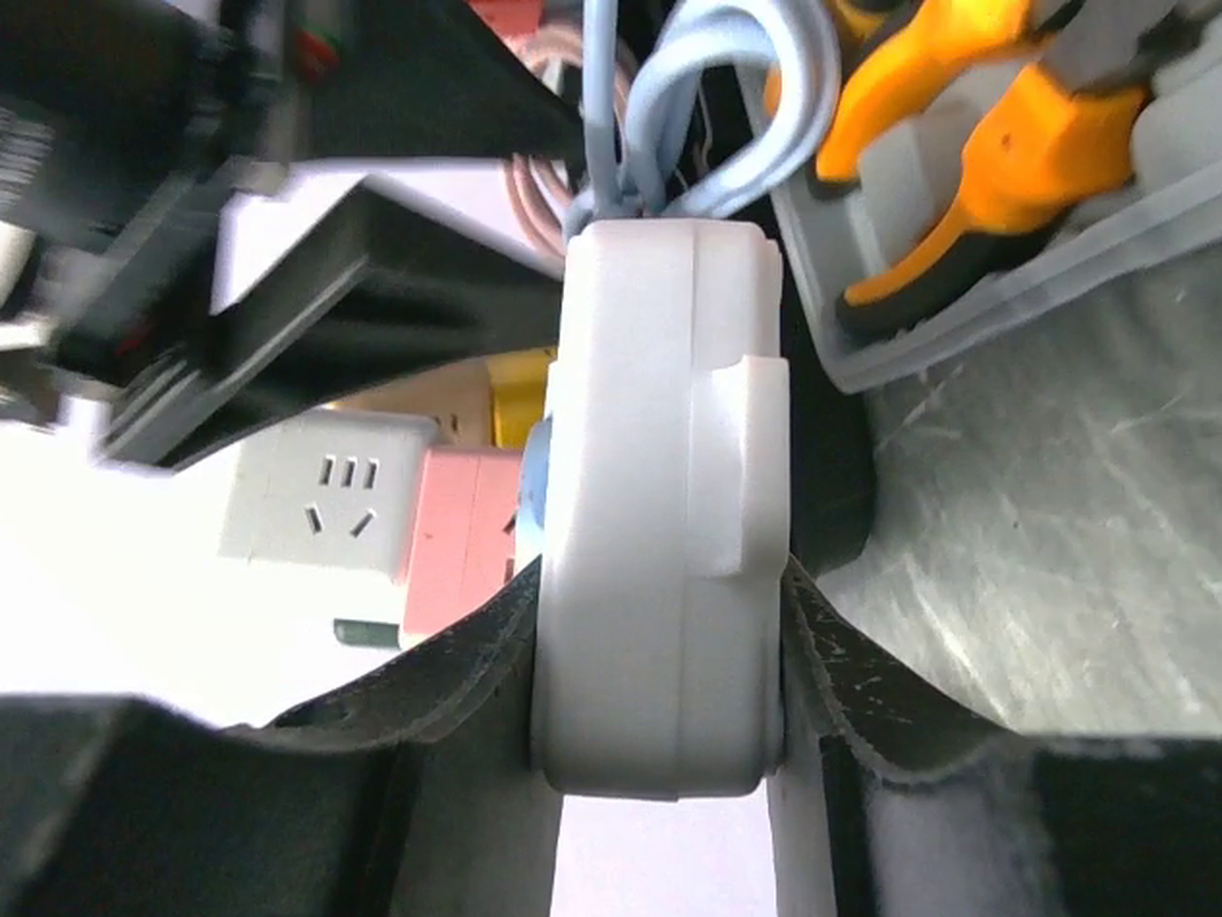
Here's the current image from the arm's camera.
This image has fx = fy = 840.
If the robot clears objects from right to left in the image, which does it pick first, the white adapter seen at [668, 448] or the socket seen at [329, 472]?
(1) the socket
(2) the white adapter
Answer:
(2)
Rotate this picture by 180°. Which side is the socket on relative to the white adapter, right or left?
(1) right
(2) left
Answer:
(1)
Sorting items by how far they are from the camera, farthest first, does the socket come after the white adapter?
(1) no
(2) yes
Answer:
(1)
Switching sharp focus from the white adapter to the socket, should the focus distance move nearer or farther?
(1) nearer
(2) farther
Answer:
(2)
